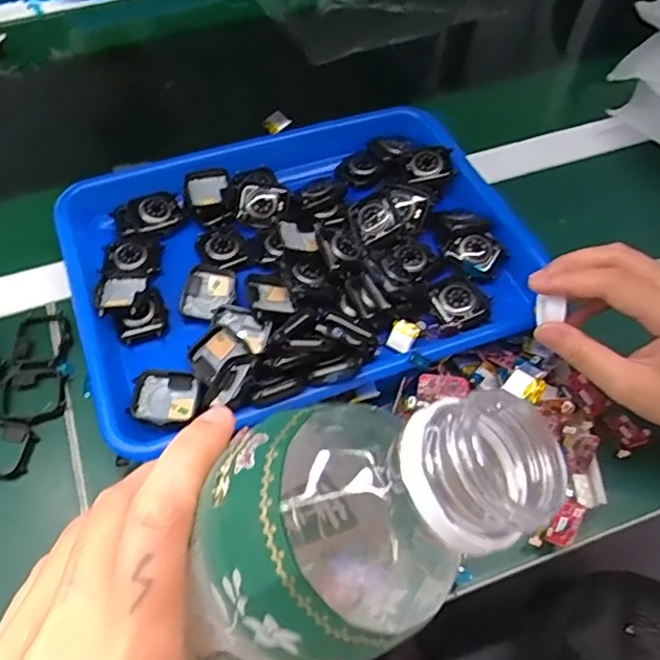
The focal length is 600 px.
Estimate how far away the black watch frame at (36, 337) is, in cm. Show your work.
Edges: (14, 341), (73, 341)
True size ≈ 4.4 cm
Apparent size = 73 - 14 = 59 px
Distance from the camera = focal length × true size / apparent size = 600 × 4.4 / 59 = 44.7 cm
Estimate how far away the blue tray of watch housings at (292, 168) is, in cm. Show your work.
Edges: (91, 393), (541, 240)
True size ≈ 36.0 cm
Apparent size = √((541 - 91)² + (393 - 240)²) = 475 px
Distance from the camera = focal length × true size / apparent size = 600 × 36.0 / 475 = 45.5 cm
